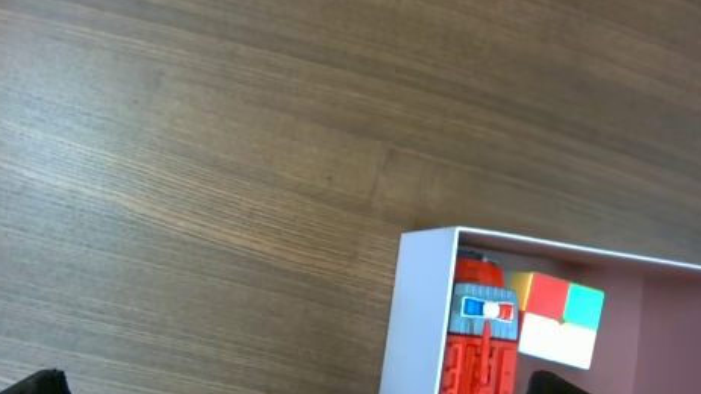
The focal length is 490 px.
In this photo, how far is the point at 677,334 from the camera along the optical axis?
0.345 metres

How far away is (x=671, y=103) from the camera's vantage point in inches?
16.05

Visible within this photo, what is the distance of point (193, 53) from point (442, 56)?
0.589 feet

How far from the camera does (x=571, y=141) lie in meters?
0.386

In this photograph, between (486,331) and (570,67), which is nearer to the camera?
(486,331)

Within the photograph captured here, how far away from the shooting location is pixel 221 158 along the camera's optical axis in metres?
0.329

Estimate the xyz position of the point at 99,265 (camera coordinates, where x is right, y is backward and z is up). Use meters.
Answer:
(-0.164, -0.304, -0.045)

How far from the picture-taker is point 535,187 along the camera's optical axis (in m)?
0.375

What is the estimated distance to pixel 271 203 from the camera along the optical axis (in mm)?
332

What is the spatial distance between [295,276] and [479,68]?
203 millimetres

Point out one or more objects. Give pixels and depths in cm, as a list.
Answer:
- cube [557,318]: 31.0 cm
- red toy [479,364]: 27.4 cm

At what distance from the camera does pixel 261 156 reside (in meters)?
0.335

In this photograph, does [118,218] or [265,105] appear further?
[265,105]

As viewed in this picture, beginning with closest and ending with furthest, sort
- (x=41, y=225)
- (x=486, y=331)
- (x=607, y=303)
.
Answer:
(x=486, y=331)
(x=41, y=225)
(x=607, y=303)

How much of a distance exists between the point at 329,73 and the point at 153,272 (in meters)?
0.183

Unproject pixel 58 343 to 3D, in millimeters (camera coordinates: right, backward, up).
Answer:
(-187, -293, -94)

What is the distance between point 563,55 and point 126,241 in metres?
0.346

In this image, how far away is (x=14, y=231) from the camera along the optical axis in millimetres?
295
